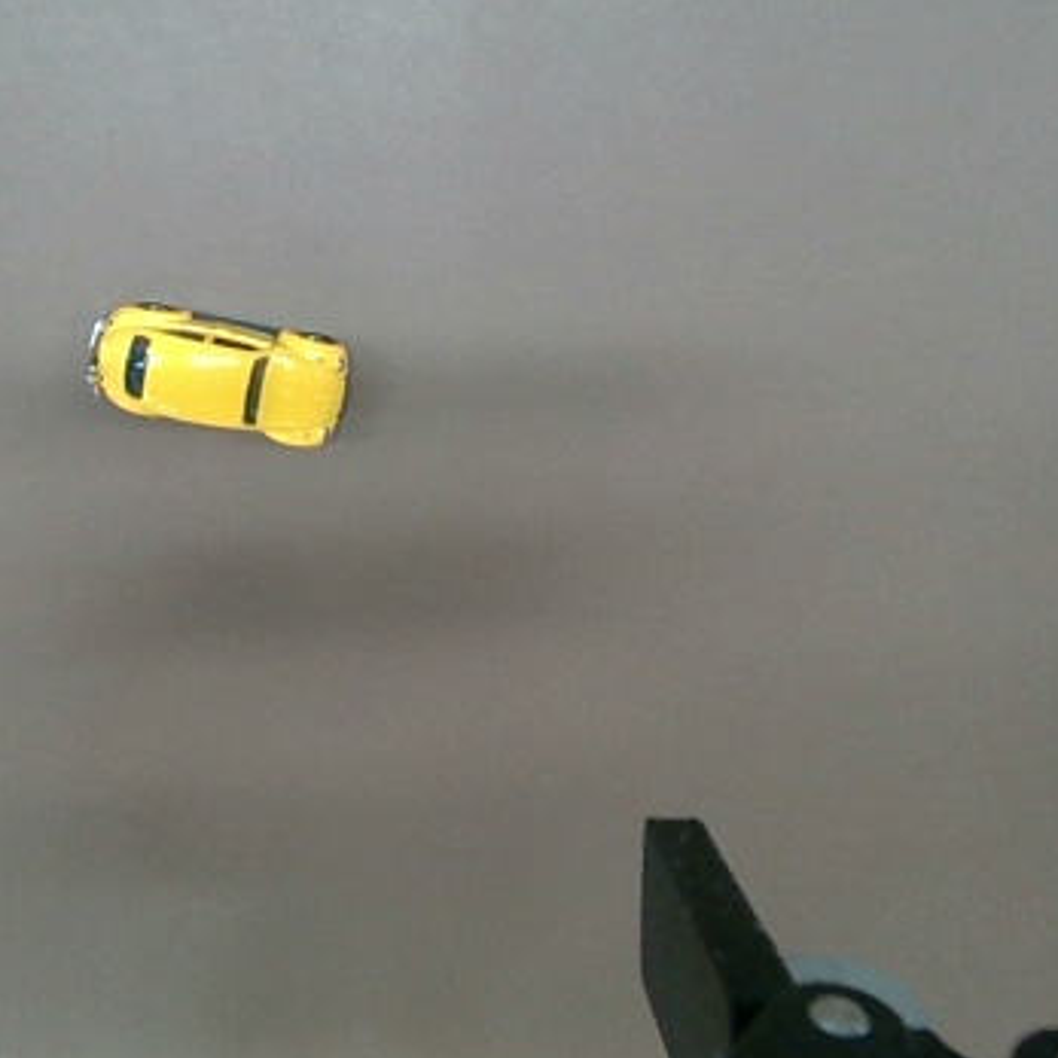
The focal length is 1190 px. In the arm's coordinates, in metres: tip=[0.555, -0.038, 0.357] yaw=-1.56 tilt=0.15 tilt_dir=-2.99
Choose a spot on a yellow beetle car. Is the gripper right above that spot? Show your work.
Yellow beetle car: at (190, 367)
Going straight down, the gripper lands at: (330, 350)
Offset right in the picture ≈ -0.057 m
Offset up in the picture ≈ -0.002 m
Picture right, in the arm's axes = (cos(yaw), sin(yaw)) = (cos(-1.56), sin(-1.56)) = (0.011, -1.000)
Picture up, in the arm's axes = (-sin(yaw), cos(yaw)) = (1.000, 0.011)
Move = offset right × picture right + offset up × picture up = -0.057 × (0.011, -1.000) + (-0.002) × (1.000, 0.011) = (-0.003, 0.057) m
New position = tip + move = (0.555, -0.038) + (-0.003, 0.057) = (0.552, 0.019) m
Length of the move = √((-0.003)² + 0.057²) = 0.057 m
Lined up (within 0.02 m)? 0.057 ≥ 0.02, so no
